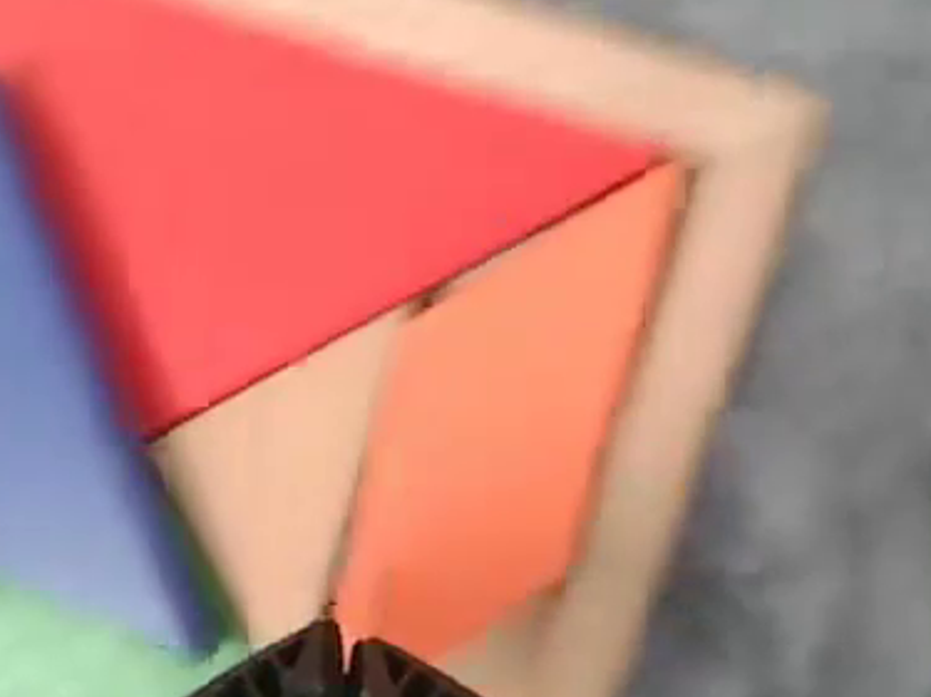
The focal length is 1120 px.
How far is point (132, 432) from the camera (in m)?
0.13
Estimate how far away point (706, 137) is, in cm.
12.5
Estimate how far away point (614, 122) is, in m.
0.12
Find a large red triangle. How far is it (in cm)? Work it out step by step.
Pixel: (254, 187)
Edge pixels: (137, 422), (260, 29)
Size in pixels = √((260 − 137)² + (422 − 29)²) = 412 px
Real size ≈ 4.7 cm
Distance = focal length × real size ÷ size in pixels = 1120 × 4.7 ÷ 412 = 12.8 cm
